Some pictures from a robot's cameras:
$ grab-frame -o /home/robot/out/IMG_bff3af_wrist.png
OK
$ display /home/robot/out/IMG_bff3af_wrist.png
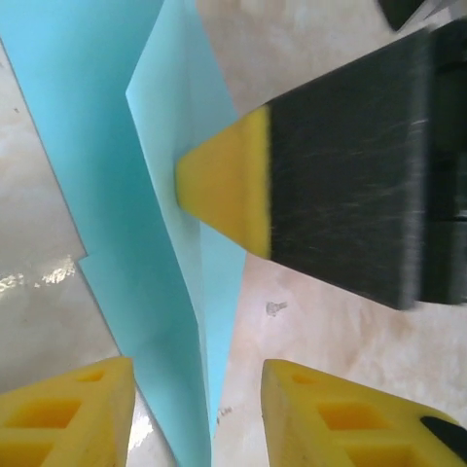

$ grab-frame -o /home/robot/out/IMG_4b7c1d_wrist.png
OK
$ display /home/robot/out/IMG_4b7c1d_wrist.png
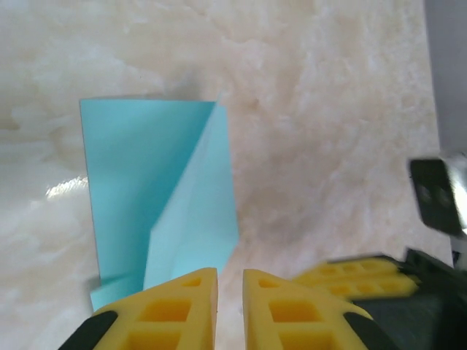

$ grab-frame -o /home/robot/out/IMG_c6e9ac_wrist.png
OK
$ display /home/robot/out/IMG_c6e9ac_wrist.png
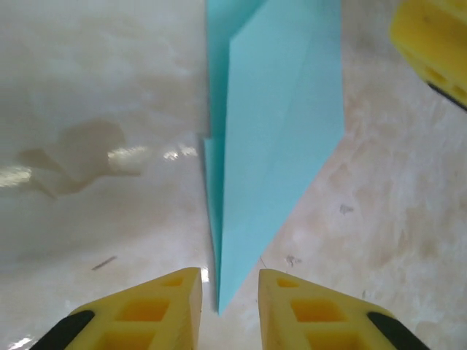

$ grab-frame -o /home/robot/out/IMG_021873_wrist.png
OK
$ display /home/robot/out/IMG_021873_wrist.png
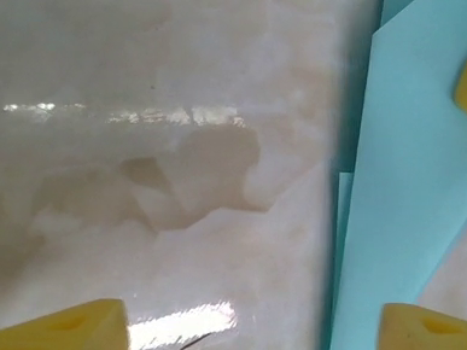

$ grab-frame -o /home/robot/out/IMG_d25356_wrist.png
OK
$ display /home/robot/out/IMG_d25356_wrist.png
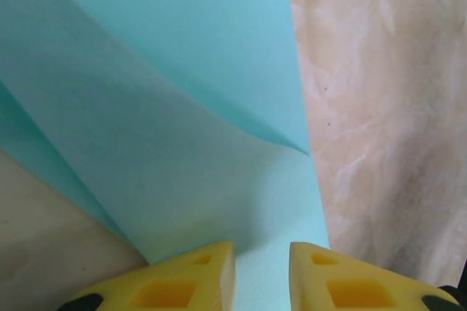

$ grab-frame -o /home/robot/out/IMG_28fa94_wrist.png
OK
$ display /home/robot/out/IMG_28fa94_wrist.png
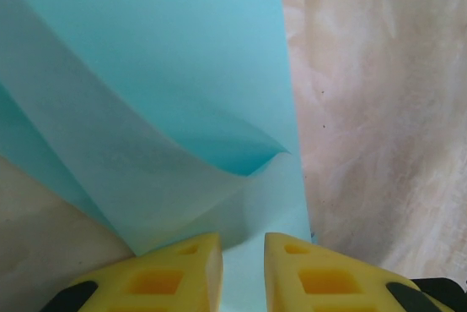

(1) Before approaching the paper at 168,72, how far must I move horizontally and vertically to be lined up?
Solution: Left by 1.6 centimetres; up by 5.1 centimetres
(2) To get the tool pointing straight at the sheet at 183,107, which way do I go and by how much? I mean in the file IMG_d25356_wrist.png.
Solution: Left by 1.7 centimetres; up by 4.2 centimetres
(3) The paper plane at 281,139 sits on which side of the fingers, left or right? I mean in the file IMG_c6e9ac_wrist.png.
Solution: Right
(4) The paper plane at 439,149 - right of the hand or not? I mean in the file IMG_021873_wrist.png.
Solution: Yes
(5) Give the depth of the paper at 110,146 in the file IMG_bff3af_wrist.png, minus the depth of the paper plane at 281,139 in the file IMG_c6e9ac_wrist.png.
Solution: -2.7 centimetres
